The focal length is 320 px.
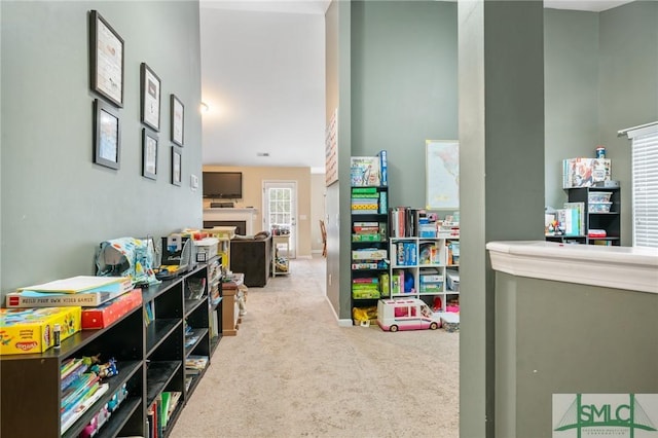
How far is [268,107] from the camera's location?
5.84 meters

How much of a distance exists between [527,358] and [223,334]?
2631 millimetres

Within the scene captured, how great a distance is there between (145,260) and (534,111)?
1810mm

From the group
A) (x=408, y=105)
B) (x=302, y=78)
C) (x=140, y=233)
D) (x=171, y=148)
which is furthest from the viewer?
(x=302, y=78)

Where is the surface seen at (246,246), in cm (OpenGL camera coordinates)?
(-132, -43, -515)

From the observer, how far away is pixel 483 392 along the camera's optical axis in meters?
1.06

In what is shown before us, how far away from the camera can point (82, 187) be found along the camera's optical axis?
1.36m

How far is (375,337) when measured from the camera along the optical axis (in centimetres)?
298

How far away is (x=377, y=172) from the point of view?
11.5 ft

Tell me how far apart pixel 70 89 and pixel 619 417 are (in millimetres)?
2056

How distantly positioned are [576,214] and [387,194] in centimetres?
229

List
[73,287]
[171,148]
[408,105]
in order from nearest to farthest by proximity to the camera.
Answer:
1. [73,287]
2. [171,148]
3. [408,105]

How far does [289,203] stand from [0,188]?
865 cm

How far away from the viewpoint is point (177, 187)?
8.74 ft

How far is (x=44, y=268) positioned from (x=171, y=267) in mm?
816

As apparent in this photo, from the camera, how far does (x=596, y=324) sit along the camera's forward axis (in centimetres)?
82

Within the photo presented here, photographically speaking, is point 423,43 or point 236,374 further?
point 423,43

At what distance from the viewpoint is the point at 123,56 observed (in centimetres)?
170

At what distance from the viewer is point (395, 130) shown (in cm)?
374

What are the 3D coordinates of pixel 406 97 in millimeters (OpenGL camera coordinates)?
(904, 1419, -3760)

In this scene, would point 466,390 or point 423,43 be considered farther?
point 423,43

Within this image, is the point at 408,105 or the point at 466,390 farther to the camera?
the point at 408,105

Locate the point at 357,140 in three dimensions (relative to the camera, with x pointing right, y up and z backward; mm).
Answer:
(320, 890, -3652)
